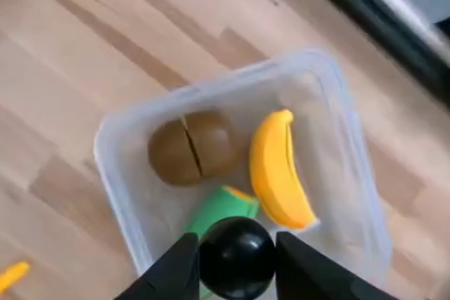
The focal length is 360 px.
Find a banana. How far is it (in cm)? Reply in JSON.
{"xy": [277, 186], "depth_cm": 27.5}
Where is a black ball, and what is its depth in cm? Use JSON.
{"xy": [238, 251], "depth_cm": 9.8}
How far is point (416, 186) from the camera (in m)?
0.329
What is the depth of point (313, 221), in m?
0.289
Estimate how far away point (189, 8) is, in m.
0.286
